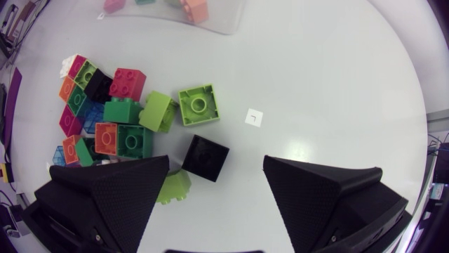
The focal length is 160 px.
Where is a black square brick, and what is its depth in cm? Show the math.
Pixel: (205, 157)
Edge pixels: (187, 151), (222, 165)
Size in the image = sqrt((222 - 187)^2 + (165 - 151)^2) = 38 px
Real size ≈ 3.1 cm
Depth = focal length * real size / size in the image = 160 * 3.1 / 38 = 13.1 cm
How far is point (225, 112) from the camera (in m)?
0.157
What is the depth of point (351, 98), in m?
0.159
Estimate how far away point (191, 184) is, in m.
0.147
